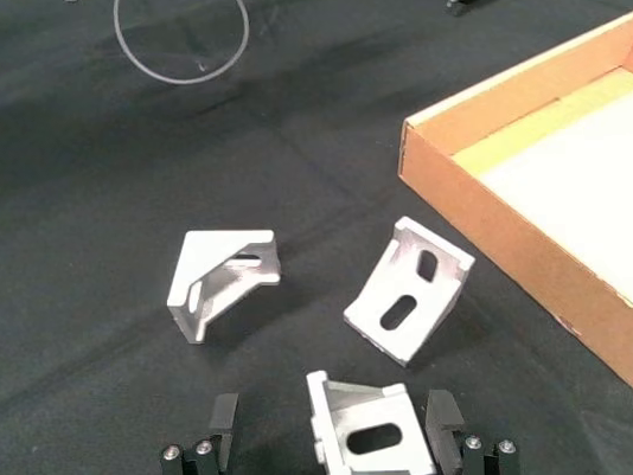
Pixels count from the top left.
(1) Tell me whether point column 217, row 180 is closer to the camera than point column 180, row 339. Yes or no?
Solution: no
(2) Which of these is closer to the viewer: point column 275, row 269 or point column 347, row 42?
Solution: That would be point column 275, row 269.
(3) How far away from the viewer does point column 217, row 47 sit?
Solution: Around 14.4 in.
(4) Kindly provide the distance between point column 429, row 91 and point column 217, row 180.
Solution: ~6.3 in
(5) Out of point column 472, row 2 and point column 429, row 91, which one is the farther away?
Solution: Point column 472, row 2 is the farther one.
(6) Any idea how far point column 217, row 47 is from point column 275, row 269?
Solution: It comes to 8.8 in.
